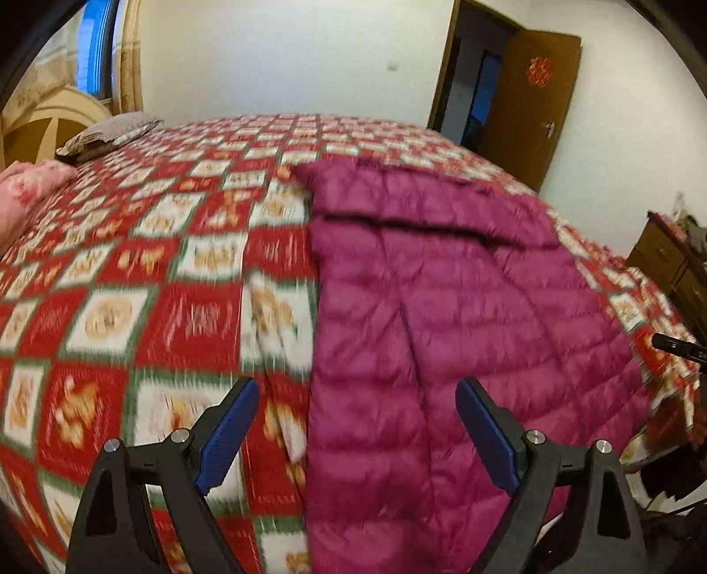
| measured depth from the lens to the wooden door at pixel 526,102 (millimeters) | 1628 |
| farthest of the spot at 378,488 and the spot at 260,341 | spot at 260,341 |
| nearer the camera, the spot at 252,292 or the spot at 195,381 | spot at 195,381 |
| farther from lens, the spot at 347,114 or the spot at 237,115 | spot at 347,114 |
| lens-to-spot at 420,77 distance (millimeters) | 1720 |
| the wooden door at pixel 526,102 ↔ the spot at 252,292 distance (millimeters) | 2878 |
